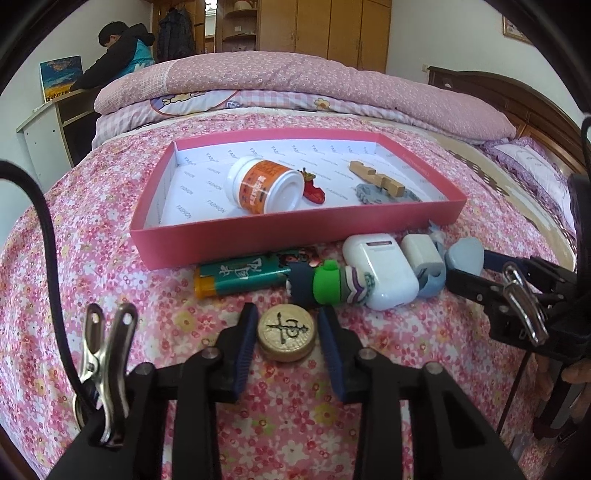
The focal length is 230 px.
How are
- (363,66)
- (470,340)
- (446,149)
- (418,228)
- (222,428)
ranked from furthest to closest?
(363,66), (446,149), (418,228), (470,340), (222,428)

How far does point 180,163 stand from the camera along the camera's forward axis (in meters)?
0.230

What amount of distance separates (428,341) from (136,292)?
188mm

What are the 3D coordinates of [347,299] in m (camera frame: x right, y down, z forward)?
(0.033, 0.025, 0.117)

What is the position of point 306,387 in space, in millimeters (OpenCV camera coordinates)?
(10, 67, 98)

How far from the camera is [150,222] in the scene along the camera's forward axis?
0.448 ft

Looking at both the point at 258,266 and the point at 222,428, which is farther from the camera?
the point at 258,266

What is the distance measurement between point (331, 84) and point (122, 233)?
2.272 ft

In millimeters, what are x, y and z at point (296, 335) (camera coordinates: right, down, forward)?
(5, 40, 106)

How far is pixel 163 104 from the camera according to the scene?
1.631 feet

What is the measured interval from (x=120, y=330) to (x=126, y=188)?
18.6 cm

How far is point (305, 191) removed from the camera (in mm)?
183

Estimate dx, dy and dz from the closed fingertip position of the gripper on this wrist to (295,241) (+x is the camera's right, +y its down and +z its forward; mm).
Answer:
(6, -42, 9)

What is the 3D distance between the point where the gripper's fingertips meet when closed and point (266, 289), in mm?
18

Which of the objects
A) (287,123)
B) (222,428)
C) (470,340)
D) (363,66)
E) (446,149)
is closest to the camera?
(222,428)

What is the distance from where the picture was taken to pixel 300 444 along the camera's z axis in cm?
7.8

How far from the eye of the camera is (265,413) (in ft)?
0.289

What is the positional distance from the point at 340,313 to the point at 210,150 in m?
0.225

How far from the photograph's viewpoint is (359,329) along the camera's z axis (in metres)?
0.119

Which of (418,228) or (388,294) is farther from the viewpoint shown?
(418,228)

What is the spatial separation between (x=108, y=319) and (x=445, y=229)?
0.966 feet

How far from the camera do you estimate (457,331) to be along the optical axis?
0.119 meters

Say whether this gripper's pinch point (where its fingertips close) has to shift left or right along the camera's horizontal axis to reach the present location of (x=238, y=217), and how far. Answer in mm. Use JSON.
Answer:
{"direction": "left", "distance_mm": 25}

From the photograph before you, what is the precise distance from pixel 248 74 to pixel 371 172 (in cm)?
54.8

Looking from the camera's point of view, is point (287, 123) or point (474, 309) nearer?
point (474, 309)

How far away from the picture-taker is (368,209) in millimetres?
136

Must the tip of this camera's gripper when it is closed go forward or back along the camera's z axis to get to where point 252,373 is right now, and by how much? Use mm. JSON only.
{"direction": "back", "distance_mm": 29}
